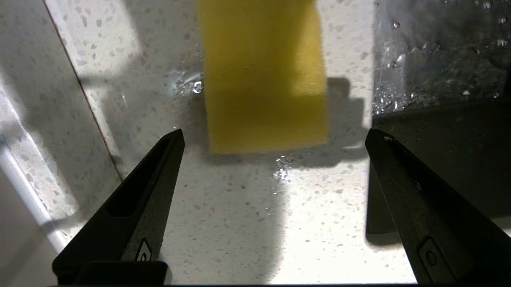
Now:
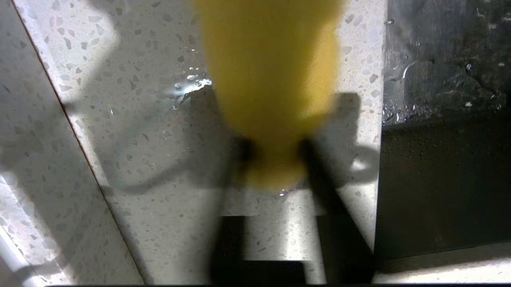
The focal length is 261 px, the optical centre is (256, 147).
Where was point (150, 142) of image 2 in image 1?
[158, 115]
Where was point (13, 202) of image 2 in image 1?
[39, 160]
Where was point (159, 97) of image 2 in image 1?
[167, 71]
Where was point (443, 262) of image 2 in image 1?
hidden
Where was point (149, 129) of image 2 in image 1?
[157, 103]
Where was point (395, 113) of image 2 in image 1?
[393, 101]
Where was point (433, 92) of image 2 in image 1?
[431, 80]
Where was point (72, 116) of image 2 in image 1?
[87, 89]
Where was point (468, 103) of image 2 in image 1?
[465, 92]
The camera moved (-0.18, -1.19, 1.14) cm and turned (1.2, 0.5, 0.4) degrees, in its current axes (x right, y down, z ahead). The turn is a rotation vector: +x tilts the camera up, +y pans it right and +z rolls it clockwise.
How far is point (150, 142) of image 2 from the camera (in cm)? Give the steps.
Same point in image 1: (158, 115)
Lens distortion: small
Corrected for the turn = (158, 115) rotated by (-1.2, -0.5, -0.4) degrees = (155, 121)
Shift in y = 121 - 142 = -21 px
Pixels from centre = 121 - 147 = -26 px
Depth = (focal length × move down - pixels from centre × move ahead) / shift = (261 × (-1.19) - (-26) × 1.14) / (-21) = (-310.59 - (-29.64)) / (-21) = -280.95 / (-21) = 13.4 cm
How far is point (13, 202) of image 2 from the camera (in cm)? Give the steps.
Same point in image 1: (39, 160)
Lens distortion: small
Corrected for the turn = (39, 160) rotated by (-1.2, -0.5, -0.4) degrees = (35, 167)
Shift in y = 167 - 202 = -35 px
Pixels from centre = 167 - 147 = 20 px
Depth = (focal length × move down - pixels from centre × move ahead) / shift = (261 × (-1.19) - 20 × 1.14) / (-35) = (-310.59 - 22.8) / (-35) = -333.39 / (-35) = 9.5 cm
